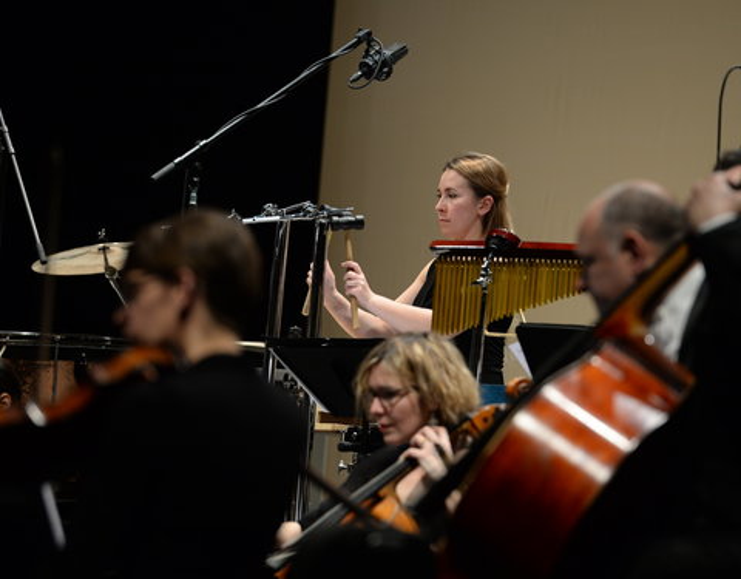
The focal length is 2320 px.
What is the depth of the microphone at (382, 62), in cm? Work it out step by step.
Opposite edges: (349, 85), (408, 46)
Actual size parallel to the image plane ≈ 29.4 cm
Apparent size = √((408 - 349)² + (85 - 46)²) = 71 px
Depth = focal length × actual size / apparent size = 2320 × 29.4 / 71 = 960.7 cm
